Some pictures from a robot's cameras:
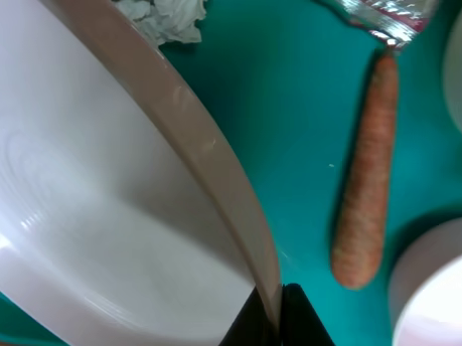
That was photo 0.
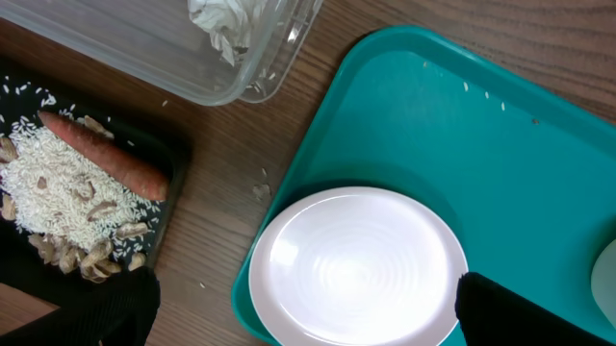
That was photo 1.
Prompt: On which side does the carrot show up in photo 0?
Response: Right.

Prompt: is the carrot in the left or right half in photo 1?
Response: Left.

